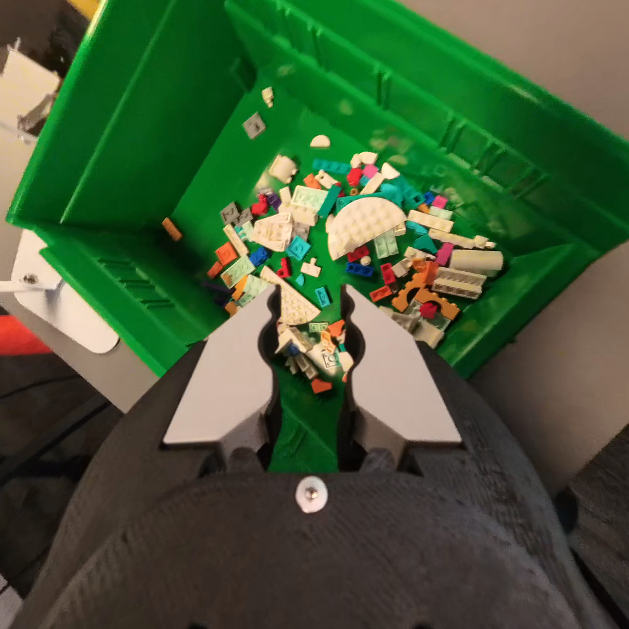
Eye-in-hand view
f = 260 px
What's the distance from my viewpoint to the spot at pixel [405, 149]? Answer in inches. Roughly is fine.

Approximately 7 inches

What's the distance from my viewpoint to the spot at pixel [432, 427]? Answer in inches. Roughly is fine.

Approximately 3 inches

What's the distance from my viewpoint to the spot at pixel [356, 212]? Answer in inches. Roughly is fine.

Approximately 8 inches

